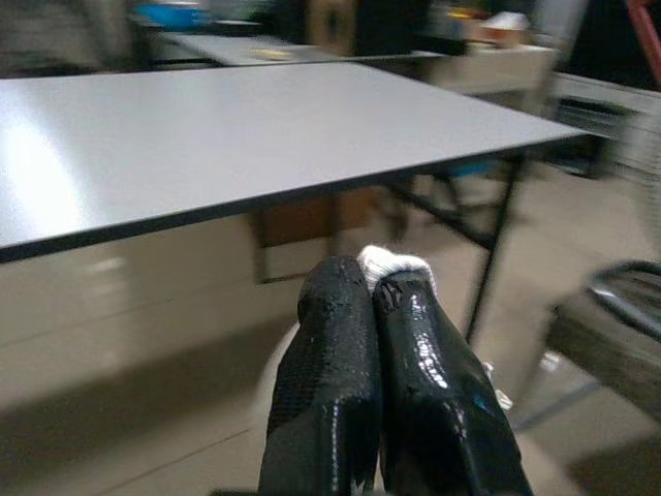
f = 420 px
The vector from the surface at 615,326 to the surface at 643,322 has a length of four centimetres.
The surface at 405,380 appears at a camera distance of six centimetres.
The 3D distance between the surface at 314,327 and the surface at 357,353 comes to one centimetre.
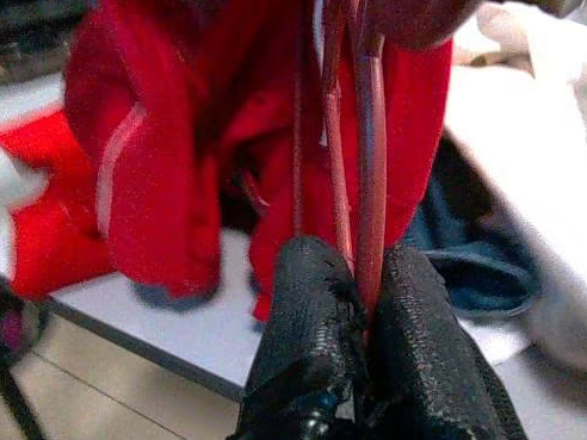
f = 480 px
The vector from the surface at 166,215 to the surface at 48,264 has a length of twelve centimetres.
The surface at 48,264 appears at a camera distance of thirty-two centimetres.
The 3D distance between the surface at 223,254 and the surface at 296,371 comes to twenty-eight centimetres.
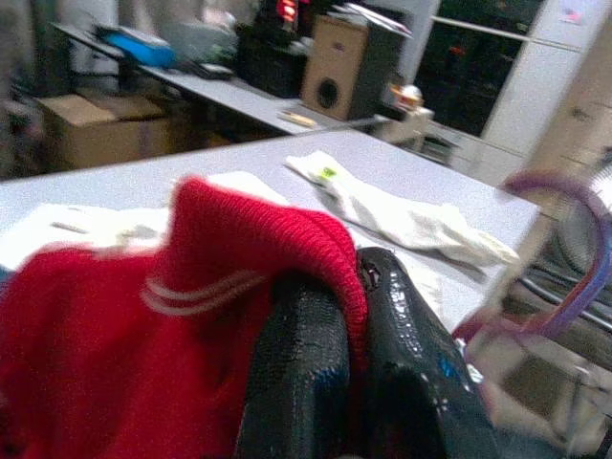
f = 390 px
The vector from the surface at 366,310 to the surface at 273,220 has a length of two centimetres.
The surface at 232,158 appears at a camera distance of ninety centimetres.
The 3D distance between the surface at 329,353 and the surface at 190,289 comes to five centimetres.
